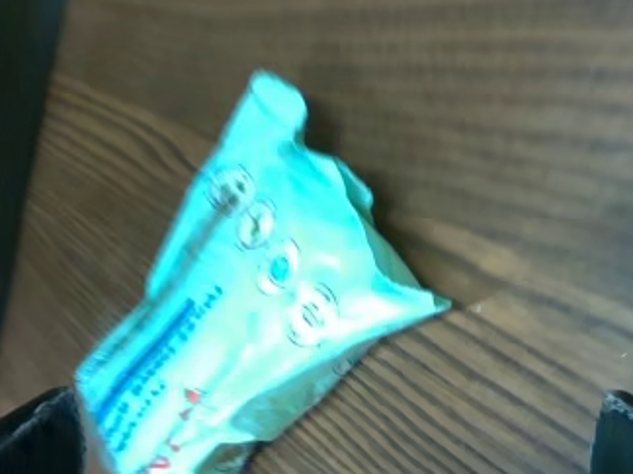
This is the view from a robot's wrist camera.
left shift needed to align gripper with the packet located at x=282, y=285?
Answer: Yes.
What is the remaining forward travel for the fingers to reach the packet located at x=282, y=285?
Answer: The along-axis distance from the fingertips to the packet located at x=282, y=285 works out to 5.1 centimeters.
